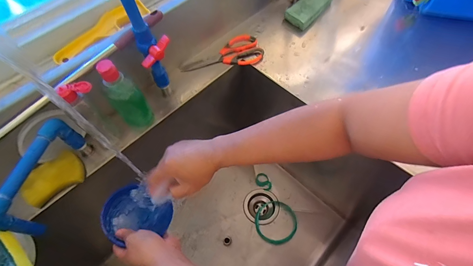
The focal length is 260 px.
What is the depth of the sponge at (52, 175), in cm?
47.5
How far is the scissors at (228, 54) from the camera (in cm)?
63.7
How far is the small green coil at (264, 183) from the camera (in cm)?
88.6
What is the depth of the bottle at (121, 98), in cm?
49.6
